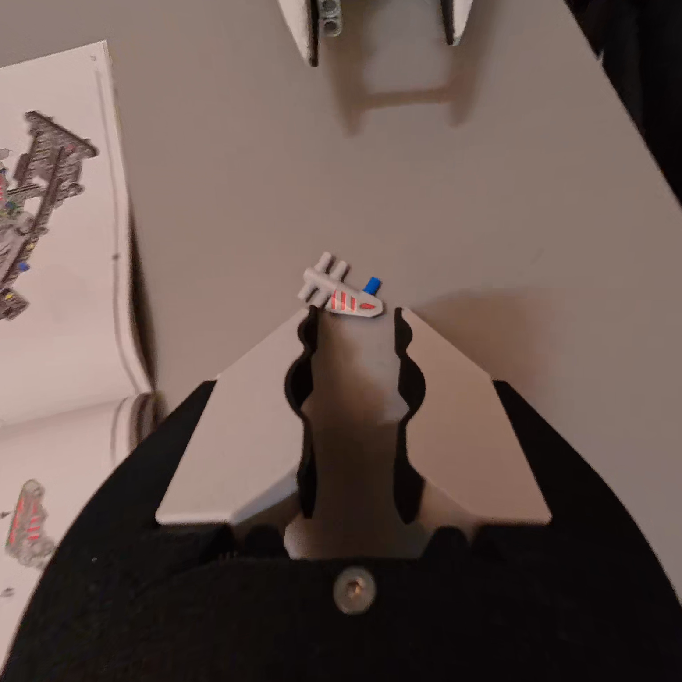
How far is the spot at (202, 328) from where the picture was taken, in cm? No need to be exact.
It's about 16 centimetres away.
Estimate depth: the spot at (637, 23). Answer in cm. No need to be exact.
Approximately 21 centimetres.
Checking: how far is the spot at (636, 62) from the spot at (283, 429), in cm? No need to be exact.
Somewhere around 30 centimetres.
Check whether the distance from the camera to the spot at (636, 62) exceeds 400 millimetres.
No.
